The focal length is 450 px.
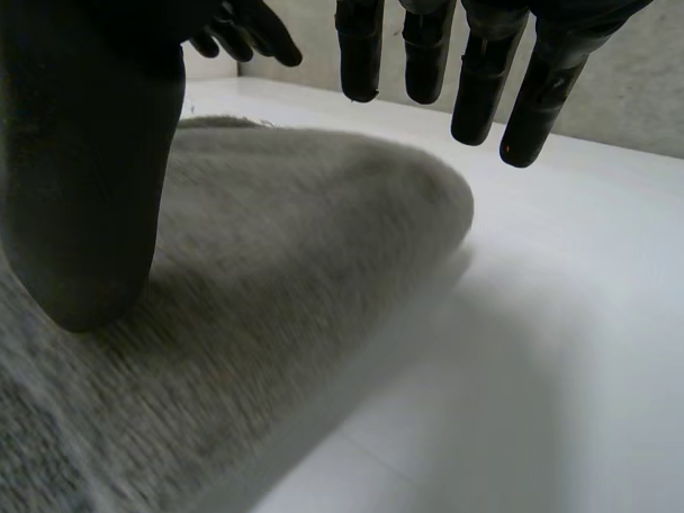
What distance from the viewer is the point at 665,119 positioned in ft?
1.640

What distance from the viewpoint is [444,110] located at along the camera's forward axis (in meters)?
0.656

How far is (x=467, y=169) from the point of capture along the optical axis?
1.469 ft

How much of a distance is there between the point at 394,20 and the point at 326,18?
0.132 metres

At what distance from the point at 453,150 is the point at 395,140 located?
7.6 cm

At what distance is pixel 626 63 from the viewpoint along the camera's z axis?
503 mm

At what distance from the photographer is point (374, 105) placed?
2.260 feet

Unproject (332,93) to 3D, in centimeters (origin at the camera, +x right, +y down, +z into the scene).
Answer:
(-1.6, -27.8, 75.7)

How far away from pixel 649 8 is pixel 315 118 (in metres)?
0.401

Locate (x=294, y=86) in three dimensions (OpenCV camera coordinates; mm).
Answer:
(-88, -313, 810)

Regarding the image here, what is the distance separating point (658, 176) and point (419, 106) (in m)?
0.343

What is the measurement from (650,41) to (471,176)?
10.62 inches

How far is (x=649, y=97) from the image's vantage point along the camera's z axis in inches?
19.74

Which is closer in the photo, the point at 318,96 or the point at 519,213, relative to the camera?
the point at 519,213

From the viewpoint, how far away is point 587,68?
20.76 inches

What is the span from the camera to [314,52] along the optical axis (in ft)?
2.522

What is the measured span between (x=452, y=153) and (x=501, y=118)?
174 mm

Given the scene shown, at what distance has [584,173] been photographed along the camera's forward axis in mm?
452

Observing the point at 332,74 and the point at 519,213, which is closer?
the point at 519,213

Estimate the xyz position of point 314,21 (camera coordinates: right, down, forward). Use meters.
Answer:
(-0.047, -0.399, 0.746)
